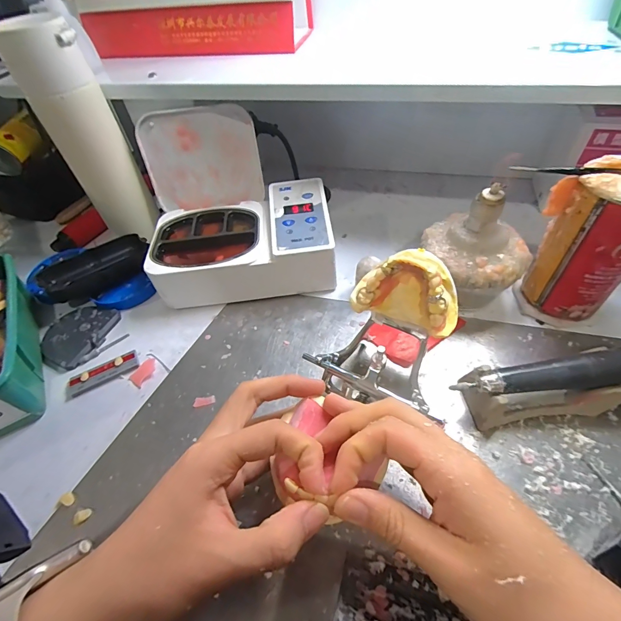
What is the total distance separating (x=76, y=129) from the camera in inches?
14.16

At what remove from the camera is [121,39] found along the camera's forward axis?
1.308ft

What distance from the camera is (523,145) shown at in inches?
17.67

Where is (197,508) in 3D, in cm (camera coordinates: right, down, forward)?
(-5.6, 9.8, 17.5)

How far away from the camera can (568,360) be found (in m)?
0.26

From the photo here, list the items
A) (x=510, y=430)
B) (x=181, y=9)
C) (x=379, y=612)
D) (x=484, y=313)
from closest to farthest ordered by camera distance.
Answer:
(x=379, y=612)
(x=510, y=430)
(x=484, y=313)
(x=181, y=9)

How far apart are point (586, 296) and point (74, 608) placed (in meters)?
0.39

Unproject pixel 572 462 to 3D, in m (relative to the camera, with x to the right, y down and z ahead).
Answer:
(0.185, 0.107, 0.249)

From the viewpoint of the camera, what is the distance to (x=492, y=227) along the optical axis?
0.30 meters

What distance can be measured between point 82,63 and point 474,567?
1.599ft

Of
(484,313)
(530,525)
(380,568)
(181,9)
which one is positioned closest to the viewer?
(530,525)

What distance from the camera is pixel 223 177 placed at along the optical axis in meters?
0.42

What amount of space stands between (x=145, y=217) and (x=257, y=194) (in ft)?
0.47

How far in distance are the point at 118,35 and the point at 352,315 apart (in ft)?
1.35

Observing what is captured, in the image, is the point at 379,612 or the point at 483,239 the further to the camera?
the point at 483,239

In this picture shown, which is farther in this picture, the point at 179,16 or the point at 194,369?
the point at 179,16

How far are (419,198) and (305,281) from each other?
211 mm

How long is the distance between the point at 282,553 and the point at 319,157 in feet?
1.67

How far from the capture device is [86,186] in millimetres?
405

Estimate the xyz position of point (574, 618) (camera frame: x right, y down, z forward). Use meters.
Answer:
(0.104, 0.122, 0.140)

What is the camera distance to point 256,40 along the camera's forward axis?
38.7 centimetres

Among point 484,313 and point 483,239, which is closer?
point 483,239

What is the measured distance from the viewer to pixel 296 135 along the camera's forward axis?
0.51 m
